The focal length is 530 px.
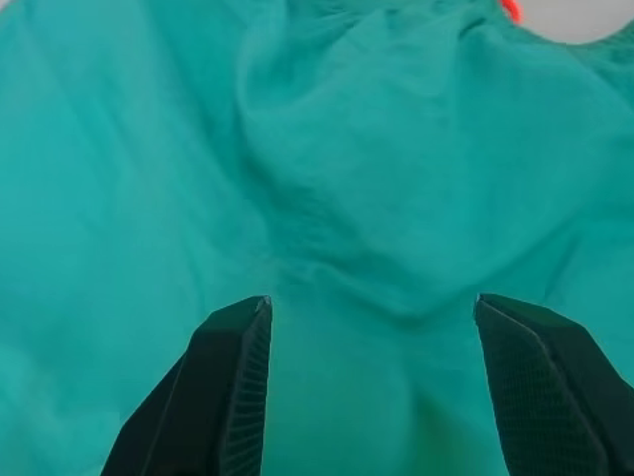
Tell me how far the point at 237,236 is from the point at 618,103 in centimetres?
13.2

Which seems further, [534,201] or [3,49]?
[3,49]

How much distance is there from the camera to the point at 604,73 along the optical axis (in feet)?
0.603

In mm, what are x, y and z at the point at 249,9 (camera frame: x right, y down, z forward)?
(-27, -91, 214)

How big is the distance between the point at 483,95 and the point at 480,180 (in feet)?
0.116

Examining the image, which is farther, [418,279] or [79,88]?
[79,88]

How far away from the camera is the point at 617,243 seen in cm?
16.5

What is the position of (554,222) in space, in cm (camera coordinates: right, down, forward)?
(7.4, -0.5, 16.1)

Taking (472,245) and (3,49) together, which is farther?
(3,49)

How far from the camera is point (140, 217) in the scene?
0.165 meters

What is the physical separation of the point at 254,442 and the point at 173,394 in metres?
0.017

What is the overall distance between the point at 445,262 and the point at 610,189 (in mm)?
63

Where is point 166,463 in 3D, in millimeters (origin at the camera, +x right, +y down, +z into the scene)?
(-17, 26, 59)

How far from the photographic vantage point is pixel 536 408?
0.240 feet

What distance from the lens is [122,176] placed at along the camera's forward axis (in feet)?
0.582

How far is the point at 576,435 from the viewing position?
0.063 meters

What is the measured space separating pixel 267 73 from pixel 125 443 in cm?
15.3

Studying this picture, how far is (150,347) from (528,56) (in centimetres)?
15.8

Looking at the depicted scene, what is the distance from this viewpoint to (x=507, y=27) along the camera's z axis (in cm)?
20.7

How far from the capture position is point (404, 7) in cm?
22.1

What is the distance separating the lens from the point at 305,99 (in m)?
0.181
